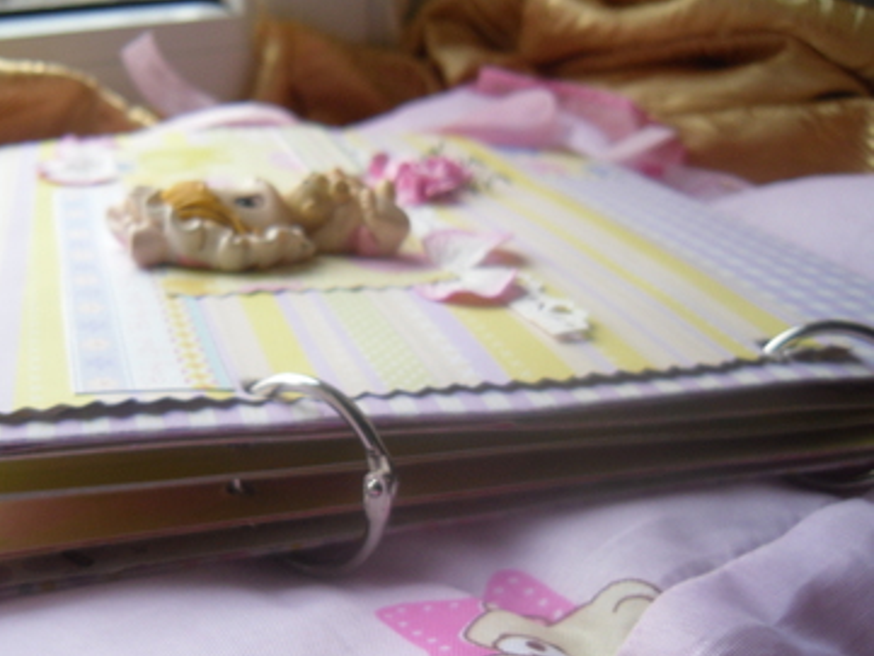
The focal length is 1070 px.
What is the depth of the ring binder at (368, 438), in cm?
15.8
